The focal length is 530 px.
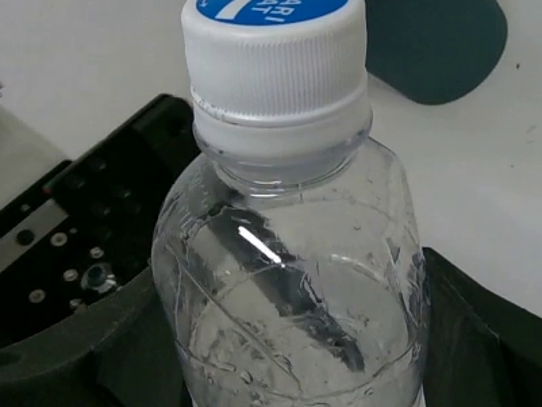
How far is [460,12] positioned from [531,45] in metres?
0.12

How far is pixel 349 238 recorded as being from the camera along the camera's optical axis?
102 mm

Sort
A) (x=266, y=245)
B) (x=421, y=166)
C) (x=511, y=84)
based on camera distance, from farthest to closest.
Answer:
(x=421, y=166) → (x=511, y=84) → (x=266, y=245)

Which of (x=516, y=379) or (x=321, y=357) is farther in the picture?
(x=321, y=357)

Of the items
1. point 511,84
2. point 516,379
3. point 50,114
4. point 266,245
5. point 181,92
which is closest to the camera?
point 516,379

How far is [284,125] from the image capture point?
0.297ft

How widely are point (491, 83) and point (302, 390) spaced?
60.6 cm

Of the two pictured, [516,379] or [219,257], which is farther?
[219,257]

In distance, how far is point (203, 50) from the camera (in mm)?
88

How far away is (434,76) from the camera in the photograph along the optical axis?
0.61 meters

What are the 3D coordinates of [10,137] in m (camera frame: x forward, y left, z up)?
(0.203, 0.096, 0.025)

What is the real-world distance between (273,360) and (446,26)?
1.743ft

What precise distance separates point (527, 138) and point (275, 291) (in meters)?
0.55

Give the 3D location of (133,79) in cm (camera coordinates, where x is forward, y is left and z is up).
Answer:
(78.0, 19.9, 18.1)

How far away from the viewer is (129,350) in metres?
0.10

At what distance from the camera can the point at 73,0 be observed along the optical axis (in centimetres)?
68.7

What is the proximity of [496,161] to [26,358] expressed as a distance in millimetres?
587

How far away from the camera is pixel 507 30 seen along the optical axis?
0.63 metres

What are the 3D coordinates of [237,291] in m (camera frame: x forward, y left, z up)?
(0.102, 0.006, -0.017)

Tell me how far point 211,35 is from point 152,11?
72.4cm

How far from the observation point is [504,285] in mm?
533

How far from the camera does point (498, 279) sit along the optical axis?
540 millimetres

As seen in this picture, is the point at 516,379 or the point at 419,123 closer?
the point at 516,379
